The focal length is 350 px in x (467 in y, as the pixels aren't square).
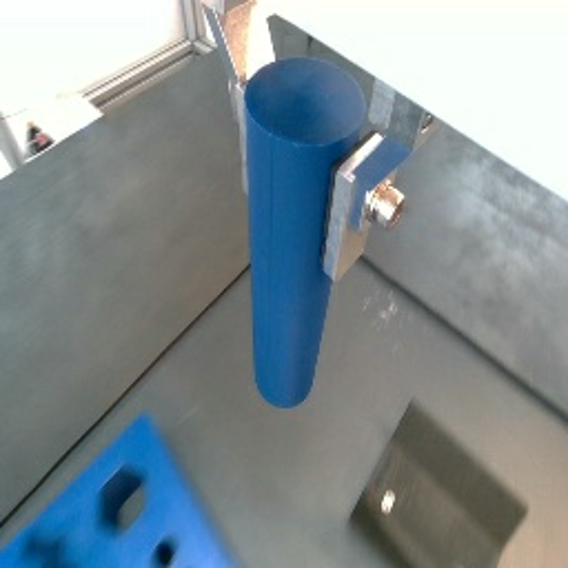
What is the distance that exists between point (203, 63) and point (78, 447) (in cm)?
38.2

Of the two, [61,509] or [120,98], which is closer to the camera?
[61,509]

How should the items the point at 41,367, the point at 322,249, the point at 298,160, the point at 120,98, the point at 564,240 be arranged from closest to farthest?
the point at 298,160 < the point at 322,249 < the point at 41,367 < the point at 564,240 < the point at 120,98

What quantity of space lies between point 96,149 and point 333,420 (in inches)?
13.84

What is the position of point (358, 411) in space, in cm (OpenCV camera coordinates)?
(9.3, 10.7, 39.7)

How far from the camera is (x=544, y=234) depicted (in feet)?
1.297

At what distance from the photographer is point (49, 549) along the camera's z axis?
27.8 centimetres

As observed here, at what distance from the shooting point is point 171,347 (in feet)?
1.439

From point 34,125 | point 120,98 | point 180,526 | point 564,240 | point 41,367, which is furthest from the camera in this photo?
point 120,98

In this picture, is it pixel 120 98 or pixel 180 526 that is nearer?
pixel 180 526

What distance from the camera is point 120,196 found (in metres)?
0.401

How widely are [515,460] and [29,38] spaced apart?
0.916 m

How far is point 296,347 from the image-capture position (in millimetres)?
184

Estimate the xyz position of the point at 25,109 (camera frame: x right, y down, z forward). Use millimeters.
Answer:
(-322, -170, 440)

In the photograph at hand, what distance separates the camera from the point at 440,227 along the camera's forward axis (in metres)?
0.448

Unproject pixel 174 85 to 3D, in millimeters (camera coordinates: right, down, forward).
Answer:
(-130, -190, 435)

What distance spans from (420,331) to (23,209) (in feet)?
1.526

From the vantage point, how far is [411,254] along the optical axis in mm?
465

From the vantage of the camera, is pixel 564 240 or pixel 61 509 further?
pixel 564 240

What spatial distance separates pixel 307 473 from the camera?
0.365 meters

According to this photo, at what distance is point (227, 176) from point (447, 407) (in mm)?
350

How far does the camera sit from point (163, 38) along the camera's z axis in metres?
0.853

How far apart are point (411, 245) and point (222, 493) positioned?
12.96 inches
